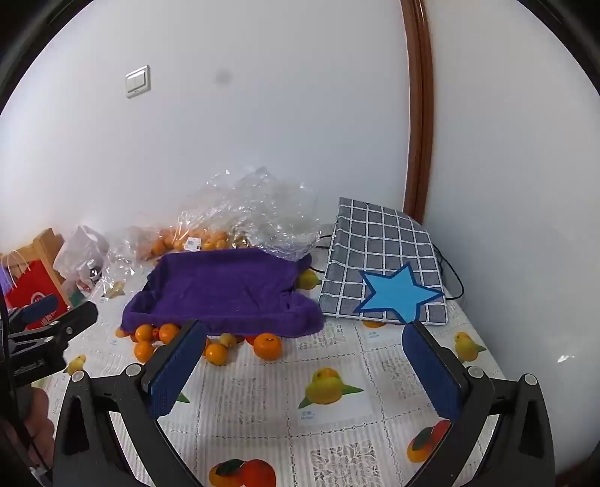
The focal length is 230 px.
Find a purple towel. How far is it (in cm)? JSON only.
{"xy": [238, 291], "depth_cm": 44.4}
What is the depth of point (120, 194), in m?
0.566
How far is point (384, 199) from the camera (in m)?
0.684
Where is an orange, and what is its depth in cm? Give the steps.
Position in the image: (267, 345)
Endpoints: (253, 346), (282, 346)
Span in the image = 282 - 253 = 29 px
True span ≈ 4.2 cm
Depth = focal length * true span / span in the image = 230 * 4.2 / 29 = 33.3 cm
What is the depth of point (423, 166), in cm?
57.3
